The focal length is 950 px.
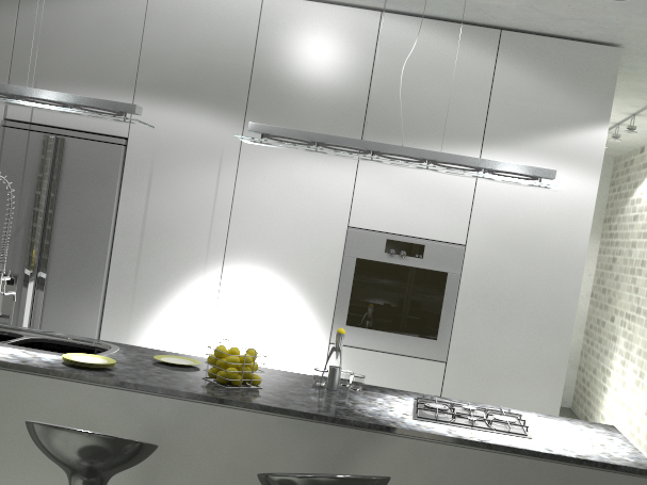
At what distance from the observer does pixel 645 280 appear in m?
8.45

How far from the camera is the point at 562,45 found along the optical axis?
17.8 ft

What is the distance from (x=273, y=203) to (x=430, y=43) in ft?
4.27

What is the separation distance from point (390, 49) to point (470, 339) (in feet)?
5.76

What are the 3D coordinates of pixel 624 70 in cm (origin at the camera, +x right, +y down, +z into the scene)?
(195, -112, 610)

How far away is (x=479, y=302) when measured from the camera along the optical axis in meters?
5.49

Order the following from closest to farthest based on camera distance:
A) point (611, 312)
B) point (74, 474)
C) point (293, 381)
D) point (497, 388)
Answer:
point (74, 474) → point (293, 381) → point (497, 388) → point (611, 312)

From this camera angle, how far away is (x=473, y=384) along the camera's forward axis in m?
5.50

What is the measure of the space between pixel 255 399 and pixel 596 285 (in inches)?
306

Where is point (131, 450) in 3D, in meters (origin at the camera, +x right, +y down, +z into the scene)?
(-0.64, 0.70, 3.19)

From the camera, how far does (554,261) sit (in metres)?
5.44

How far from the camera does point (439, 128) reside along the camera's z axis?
551 centimetres

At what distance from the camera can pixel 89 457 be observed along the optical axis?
10.3ft

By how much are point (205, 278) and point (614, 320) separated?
5313 millimetres

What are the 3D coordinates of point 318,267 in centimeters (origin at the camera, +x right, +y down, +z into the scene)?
(-3, 15, 559)

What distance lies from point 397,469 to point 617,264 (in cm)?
676

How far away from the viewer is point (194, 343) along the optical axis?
567 cm

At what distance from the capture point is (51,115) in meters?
5.76

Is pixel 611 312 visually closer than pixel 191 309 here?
No

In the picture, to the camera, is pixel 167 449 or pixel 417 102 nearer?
pixel 167 449

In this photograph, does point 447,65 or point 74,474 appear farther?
point 447,65

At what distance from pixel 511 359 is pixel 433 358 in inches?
18.0

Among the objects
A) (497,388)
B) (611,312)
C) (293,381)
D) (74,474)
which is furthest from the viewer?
(611,312)
